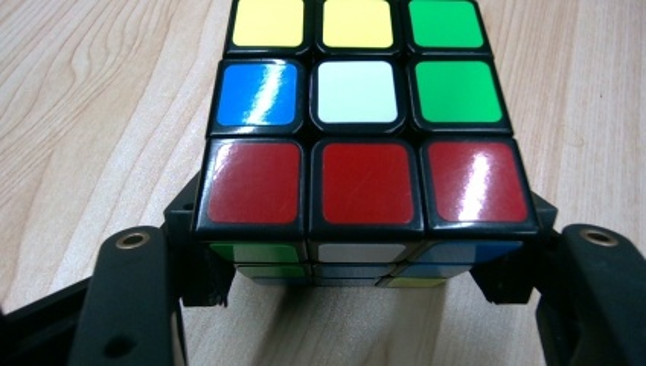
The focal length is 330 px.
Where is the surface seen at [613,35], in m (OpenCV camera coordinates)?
(0.130, -0.066, 0.147)

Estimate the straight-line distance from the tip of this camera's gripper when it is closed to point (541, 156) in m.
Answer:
0.072

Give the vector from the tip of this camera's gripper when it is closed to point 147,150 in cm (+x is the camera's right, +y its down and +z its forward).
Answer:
(-7.6, -1.4, 1.3)

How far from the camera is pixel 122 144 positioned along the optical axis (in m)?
0.125

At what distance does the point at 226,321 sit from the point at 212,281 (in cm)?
3.1

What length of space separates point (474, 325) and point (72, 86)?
17.6 centimetres

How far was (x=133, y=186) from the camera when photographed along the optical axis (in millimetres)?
118

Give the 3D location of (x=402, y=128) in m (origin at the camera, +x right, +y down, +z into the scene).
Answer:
(0.017, -0.011, 0.069)

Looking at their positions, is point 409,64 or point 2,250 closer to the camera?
point 409,64

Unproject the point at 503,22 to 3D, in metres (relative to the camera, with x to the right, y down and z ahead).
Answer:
(0.084, -0.075, 0.152)

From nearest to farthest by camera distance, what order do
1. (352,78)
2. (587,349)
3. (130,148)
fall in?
(587,349)
(352,78)
(130,148)

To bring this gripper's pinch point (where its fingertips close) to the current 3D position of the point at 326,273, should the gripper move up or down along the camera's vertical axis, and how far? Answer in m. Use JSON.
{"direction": "down", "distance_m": 0.020}

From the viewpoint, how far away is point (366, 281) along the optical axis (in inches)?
3.50

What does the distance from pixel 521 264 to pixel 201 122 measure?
11.5 cm

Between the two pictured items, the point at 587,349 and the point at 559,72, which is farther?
the point at 559,72

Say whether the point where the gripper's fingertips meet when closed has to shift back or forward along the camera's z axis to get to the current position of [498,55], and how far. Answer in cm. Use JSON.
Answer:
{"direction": "forward", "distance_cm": 3.1}

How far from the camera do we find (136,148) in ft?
0.408

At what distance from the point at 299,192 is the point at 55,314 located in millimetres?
51

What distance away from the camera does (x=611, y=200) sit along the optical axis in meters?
0.113

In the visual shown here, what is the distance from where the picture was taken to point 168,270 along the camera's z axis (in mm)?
60

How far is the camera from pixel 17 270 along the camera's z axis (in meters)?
0.105

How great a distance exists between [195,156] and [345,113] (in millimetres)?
75

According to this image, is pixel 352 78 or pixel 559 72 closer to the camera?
pixel 352 78

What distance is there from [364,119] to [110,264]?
0.184 feet

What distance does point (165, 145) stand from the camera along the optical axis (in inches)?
4.92

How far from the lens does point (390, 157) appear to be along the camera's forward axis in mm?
65

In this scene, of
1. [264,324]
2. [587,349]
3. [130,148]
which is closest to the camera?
[587,349]
